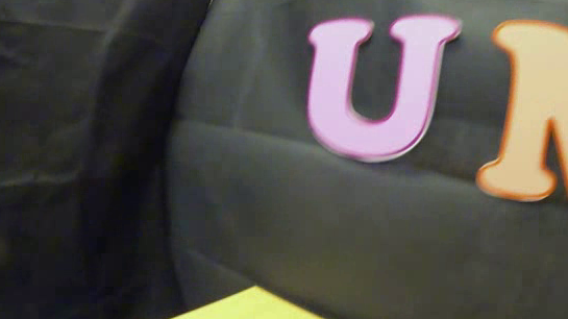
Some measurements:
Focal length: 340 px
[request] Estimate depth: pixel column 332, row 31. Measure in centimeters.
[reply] 63.7 centimeters
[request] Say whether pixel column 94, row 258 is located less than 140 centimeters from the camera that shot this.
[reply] yes
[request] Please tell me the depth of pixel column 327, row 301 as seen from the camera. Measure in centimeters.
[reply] 60.4 centimeters
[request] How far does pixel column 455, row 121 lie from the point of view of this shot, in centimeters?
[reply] 47.8 centimeters
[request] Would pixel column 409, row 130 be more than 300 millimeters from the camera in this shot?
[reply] yes
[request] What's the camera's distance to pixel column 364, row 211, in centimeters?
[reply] 56.8 centimeters
